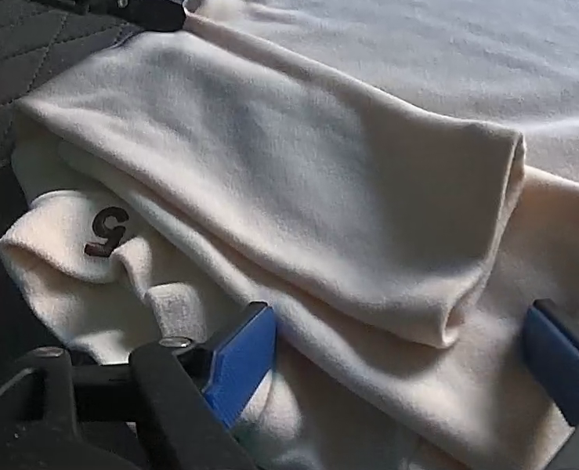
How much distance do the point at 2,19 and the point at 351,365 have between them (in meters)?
0.401

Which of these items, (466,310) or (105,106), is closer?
(466,310)

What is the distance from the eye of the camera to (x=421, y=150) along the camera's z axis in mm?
191

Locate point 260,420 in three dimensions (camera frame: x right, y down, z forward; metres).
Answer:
(-0.009, 0.050, 0.153)

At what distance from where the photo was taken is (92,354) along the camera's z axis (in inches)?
7.09

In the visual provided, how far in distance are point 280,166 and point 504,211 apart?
0.081 meters

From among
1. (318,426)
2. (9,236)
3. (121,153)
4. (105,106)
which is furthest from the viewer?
(105,106)

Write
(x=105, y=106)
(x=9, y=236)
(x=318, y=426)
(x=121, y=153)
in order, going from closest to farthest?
(x=318, y=426) → (x=9, y=236) → (x=121, y=153) → (x=105, y=106)

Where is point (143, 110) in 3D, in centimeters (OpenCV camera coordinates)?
(-6.3, -5.0, 23.7)

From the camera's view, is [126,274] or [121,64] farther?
[121,64]

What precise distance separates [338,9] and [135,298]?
19.2cm

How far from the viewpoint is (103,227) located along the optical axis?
210mm

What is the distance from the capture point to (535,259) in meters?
0.159

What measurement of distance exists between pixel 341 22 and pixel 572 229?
0.179 meters

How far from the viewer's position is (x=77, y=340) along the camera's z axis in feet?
0.606

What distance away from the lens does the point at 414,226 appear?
179mm

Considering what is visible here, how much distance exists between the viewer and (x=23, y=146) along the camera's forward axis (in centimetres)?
25.7

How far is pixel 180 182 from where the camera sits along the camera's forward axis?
0.679ft

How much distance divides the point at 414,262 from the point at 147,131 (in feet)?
0.395

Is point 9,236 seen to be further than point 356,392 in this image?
Yes

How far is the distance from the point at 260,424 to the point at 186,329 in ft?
0.136

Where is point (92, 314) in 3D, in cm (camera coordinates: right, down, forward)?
(-6.9, 2.8, 19.2)

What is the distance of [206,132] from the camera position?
0.736 feet
